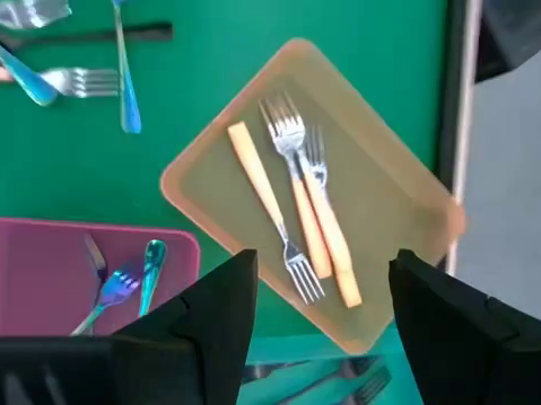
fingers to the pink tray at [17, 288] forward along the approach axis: 19.1 cm
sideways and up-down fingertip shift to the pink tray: left 26.3 cm, down 13.5 cm
